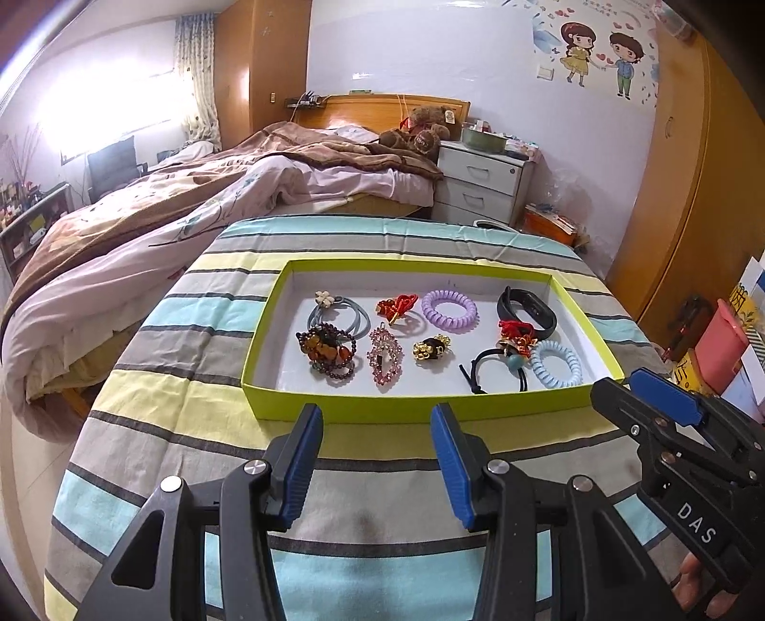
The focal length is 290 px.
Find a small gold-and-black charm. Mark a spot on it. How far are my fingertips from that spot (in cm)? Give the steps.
Where the fingertips would meet: pixel (378, 411), depth ~ 13.1 cm
Small gold-and-black charm: pixel (431, 349), depth ~ 21.0 cm
Ahead = object depth - fingertip depth = 21.0 - 13.1 = 7.9 cm
Right of the fingertips ~ 3.8 cm
Down from the fingertips ~ -2.4 cm
Total distance = sqrt(ahead**2 + right**2 + down**2) = sqrt(7.9**2 + 3.8**2 + (-2.4)**2) = 9.1 cm
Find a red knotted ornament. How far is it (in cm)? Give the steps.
Pixel: (397, 306)
Opposite edges: (381, 316), (410, 294)
Apparent size = sqrt((410 - 381)**2 + (316 - 294)**2) = 36 px
Physical size ~ 3.1 cm
Depth = focal length * physical size / apparent size = 290 * 3.1 / 36 = 25.0 cm
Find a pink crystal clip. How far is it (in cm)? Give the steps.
Pixel: (384, 359)
Opposite edges: (368, 360), (402, 350)
Apparent size = sqrt((402 - 368)**2 + (360 - 350)**2) = 35 px
Physical size ~ 2.7 cm
Depth = focal length * physical size / apparent size = 290 * 2.7 / 35 = 22.4 cm
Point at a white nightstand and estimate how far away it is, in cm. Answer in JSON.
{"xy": [483, 184], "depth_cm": 112.2}
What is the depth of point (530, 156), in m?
1.130
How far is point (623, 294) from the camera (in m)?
0.926
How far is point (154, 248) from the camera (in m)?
0.457
